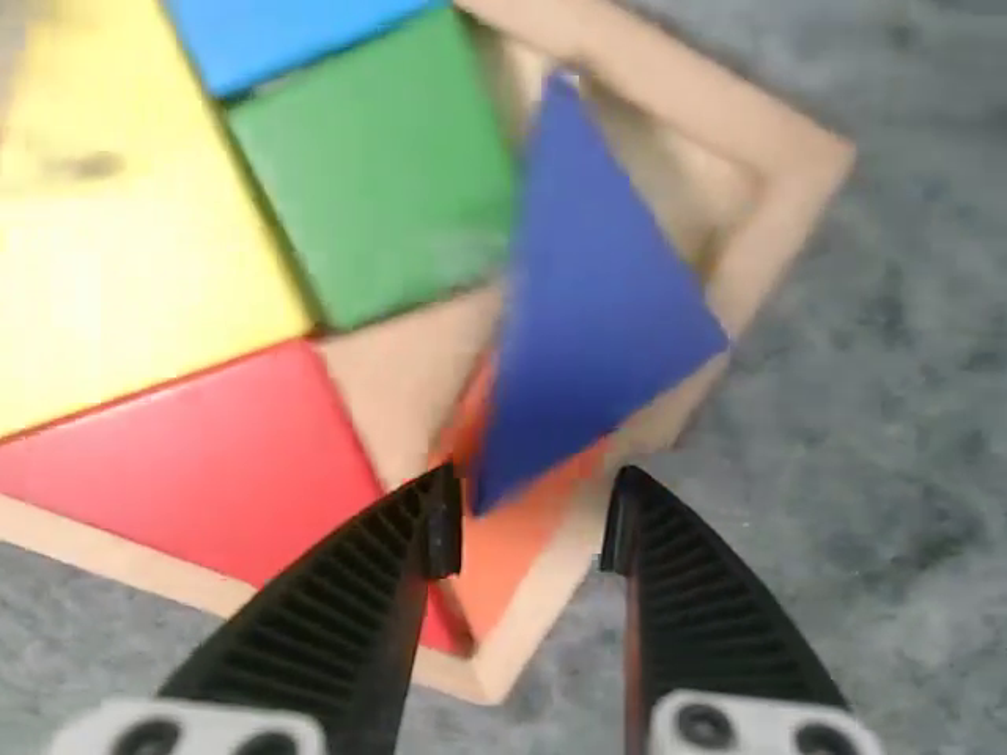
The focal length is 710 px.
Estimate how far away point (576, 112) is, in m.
0.088
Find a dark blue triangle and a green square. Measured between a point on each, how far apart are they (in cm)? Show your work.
Dark blue triangle: at (609, 323), depth: about 9.8 cm
Green square: at (379, 158), depth: about 10.2 cm
Offset across the image: about 4.0 cm
Depth offset = 10.2 - 9.8 = 0.4 cm
Total distance = sqrt(offset across the image^2 + depth offset^2) = sqrt(4.0^2 + 0.4^2) = 4.0 cm
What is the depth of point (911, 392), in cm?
12.7
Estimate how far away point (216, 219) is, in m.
0.104
